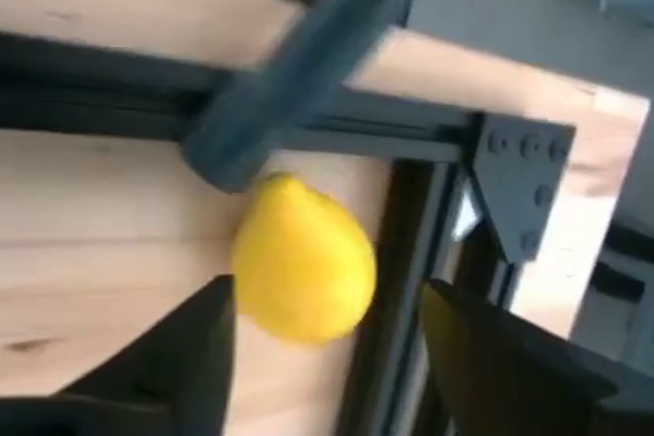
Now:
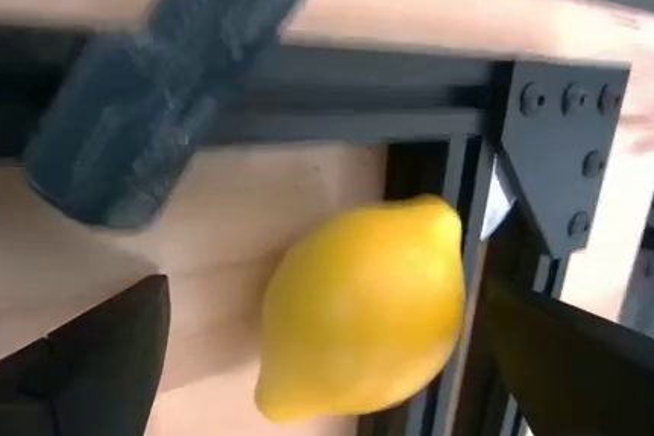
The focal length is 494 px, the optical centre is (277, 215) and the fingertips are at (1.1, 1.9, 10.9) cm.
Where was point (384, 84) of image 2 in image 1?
[394, 120]
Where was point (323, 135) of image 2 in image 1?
[351, 149]
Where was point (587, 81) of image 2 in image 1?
[541, 133]
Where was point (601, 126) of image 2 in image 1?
[550, 169]
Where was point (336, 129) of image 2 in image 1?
[359, 146]
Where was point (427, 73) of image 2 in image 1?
[421, 114]
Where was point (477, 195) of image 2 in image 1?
[452, 205]
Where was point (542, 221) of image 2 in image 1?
[500, 233]
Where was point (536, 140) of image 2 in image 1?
[499, 172]
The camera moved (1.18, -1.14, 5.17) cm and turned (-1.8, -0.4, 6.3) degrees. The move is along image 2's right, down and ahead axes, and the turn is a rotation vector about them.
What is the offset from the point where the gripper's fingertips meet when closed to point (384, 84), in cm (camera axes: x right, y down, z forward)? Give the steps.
Match in image 1: (394, 120)
Lens distortion: small
With the camera's turn undone = (394, 120) rotated by (1.8, 0.4, -6.3) degrees = (386, 91)
Shift in y = 91 - 84 = 7 px, too small to triangulate
Estimated depth: about 10.5 cm
Right of the camera = (x - centre x) * depth / focal length = (384 - 277) * 10.5 / 494 = 2.3 cm
Down from the camera = (y - centre y) * depth / focal length = (84 - 215) * 10.5 / 494 = -2.8 cm
Offset = (right, down, depth) - fingertips = (2.3, -2.8, 10.5) - (1.1, 1.9, 10.9) = (1.2, -4.7, -0.4) cm
Between the fingers? no
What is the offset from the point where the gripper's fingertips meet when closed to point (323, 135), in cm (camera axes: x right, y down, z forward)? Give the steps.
Match in image 1: (351, 149)
Lens distortion: small
With the camera's turn undone = (351, 149) rotated by (1.8, 0.4, -6.3) degrees = (346, 125)
Shift in x = 346 - 323 = 23 px
Pixels from centre = 346 - 277 = 69 px
Depth = (focal length * move right - pixels from centre * move ahead) / shift = (494 * 1.18 - 69 * 5.17) / 23 = (582.92 - 356.73) / 23 = 226.19 / 23 = 9.8 cm
Right of the camera = (x - centre x) * depth / focal length = (323 - 277) * 9.8 / 494 = 0.9 cm
Down from the camera = (y - centre y) * depth / focal length = (135 - 215) * 9.8 / 494 = -1.6 cm
Offset = (right, down, depth) - fingertips = (0.9, -1.6, 9.8) - (1.1, 1.9, 10.9) = (-0.2, -3.5, -1.1) cm
Between the fingers? no
